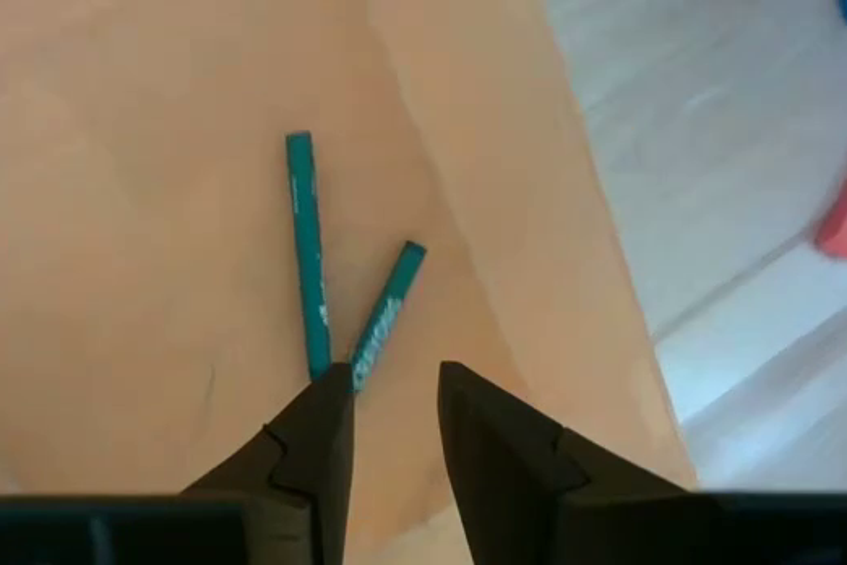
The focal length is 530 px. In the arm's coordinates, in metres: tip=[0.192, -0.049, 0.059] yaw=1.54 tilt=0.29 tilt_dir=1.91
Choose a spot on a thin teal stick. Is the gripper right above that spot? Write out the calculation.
Thin teal stick: at (412, 254)
Spot straight below the gripper: (329, 310)
Gap right in the picture: about 0.028 m
Gap up in the picture: about 0.017 m
Picture right, in the arm's axes = (cos(yaw), sin(yaw)) = (cos(1.54), sin(1.54)) = (0.031, 1.000)
Picture up, in the arm's axes = (-sin(yaw), cos(yaw)) = (-1.000, 0.031)
Move = gap right * picture right + gap up * picture up = 0.028 * (0.031, 1.000) + 0.017 * (-1.000, 0.031) = (-0.016, 0.029) m
Target = tip + move = (0.192, -0.049) + (-0.016, 0.029) = (0.176, -0.020) m
Distance to move = sqrt((-0.016)^2 + 0.029^2) = 0.033 m
Lined up (within 0.02 m)? 0.033 >= 0.02, so no
